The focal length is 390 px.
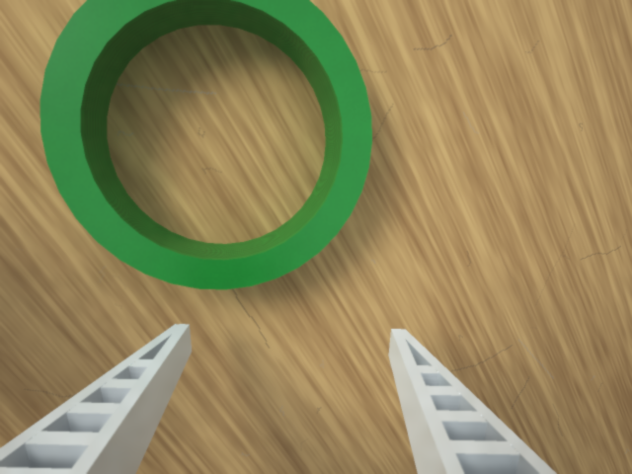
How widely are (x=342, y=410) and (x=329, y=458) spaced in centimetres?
2.4

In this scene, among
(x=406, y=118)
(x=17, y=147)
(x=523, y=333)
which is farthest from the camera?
(x=523, y=333)

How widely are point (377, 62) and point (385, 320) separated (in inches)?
4.08

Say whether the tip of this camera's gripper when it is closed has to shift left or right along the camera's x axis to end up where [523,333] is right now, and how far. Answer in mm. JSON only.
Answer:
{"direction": "right", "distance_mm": 107}

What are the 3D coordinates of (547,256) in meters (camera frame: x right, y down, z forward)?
(0.106, 0.009, 0.179)

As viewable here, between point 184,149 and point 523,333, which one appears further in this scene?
point 523,333

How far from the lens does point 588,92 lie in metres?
0.167

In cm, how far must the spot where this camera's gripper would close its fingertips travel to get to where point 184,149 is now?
7.6

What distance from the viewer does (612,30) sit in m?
0.164

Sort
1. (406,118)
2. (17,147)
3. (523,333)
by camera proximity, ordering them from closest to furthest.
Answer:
(17,147), (406,118), (523,333)

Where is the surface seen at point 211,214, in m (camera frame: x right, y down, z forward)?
(-0.039, -0.008, 0.145)

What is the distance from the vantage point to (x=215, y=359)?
0.156m

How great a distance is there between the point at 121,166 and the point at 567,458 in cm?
25.6

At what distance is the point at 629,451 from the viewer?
0.217 metres

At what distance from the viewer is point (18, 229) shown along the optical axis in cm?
13.2

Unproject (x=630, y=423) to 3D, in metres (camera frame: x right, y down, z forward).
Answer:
(0.171, 0.101, 0.212)

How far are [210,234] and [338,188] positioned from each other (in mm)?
52

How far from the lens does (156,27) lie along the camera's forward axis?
12.1 cm

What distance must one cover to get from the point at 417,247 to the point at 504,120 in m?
0.063

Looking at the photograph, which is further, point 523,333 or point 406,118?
point 523,333

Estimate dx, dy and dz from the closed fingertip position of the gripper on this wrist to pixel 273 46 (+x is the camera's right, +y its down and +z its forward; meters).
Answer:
(-0.007, -0.101, 0.009)

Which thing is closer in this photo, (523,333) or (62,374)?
(62,374)

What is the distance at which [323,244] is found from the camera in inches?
5.14

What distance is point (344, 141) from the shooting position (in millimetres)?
125

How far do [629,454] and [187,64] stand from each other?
0.295 metres

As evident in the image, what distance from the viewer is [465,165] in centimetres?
16.2
